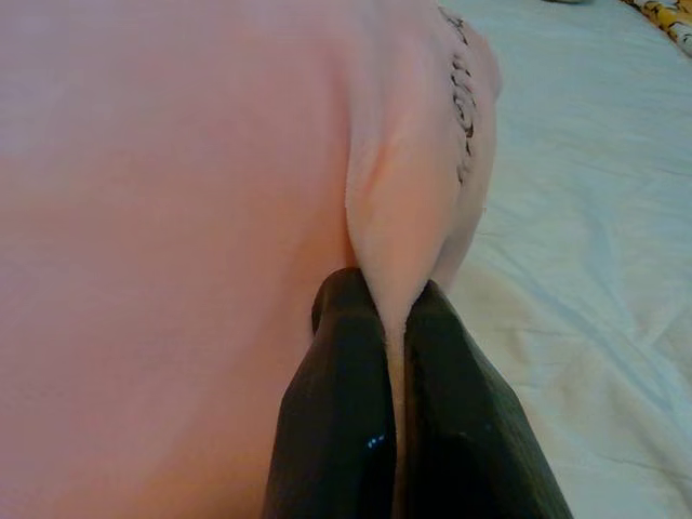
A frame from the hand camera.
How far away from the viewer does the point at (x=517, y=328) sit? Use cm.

Approx. 26 cm.

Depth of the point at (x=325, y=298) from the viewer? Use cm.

Approx. 8 cm.

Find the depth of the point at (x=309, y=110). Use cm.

Approx. 11 cm.

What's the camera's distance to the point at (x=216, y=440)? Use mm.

Approx. 80 mm.

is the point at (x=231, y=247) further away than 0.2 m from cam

Nope.

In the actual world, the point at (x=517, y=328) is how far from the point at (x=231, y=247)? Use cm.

Approx. 21 cm.

